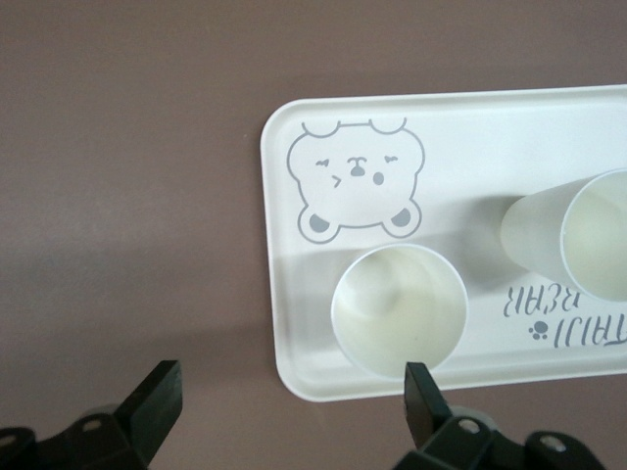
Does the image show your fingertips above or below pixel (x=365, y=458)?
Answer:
Above.
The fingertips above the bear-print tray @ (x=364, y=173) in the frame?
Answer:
No.
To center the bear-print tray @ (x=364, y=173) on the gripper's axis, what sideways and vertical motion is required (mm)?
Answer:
46 right, then 100 up
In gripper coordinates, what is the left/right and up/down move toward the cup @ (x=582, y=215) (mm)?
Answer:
210 right, then 69 up
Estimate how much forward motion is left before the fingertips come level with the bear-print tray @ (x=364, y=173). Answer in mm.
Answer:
129
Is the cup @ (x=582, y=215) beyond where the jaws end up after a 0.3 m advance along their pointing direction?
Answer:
No.
